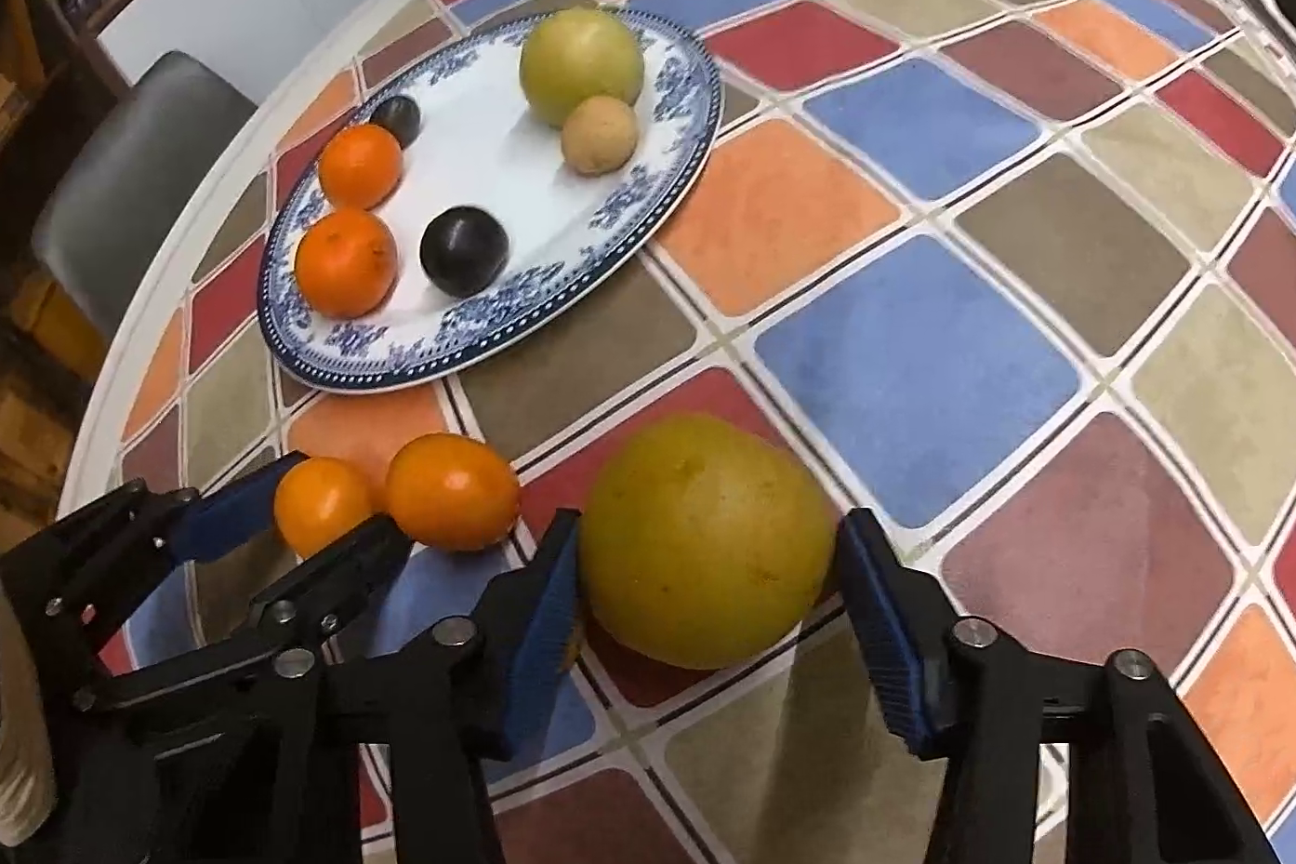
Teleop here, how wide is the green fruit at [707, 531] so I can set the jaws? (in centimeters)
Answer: My estimate is 4.5 centimeters.
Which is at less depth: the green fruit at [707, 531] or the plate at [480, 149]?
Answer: It looks like the green fruit is nearer.
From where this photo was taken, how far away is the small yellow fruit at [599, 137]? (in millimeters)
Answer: Close to 181 millimeters.
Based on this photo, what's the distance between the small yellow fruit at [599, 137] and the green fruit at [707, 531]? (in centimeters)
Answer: 14.5 centimeters or so.
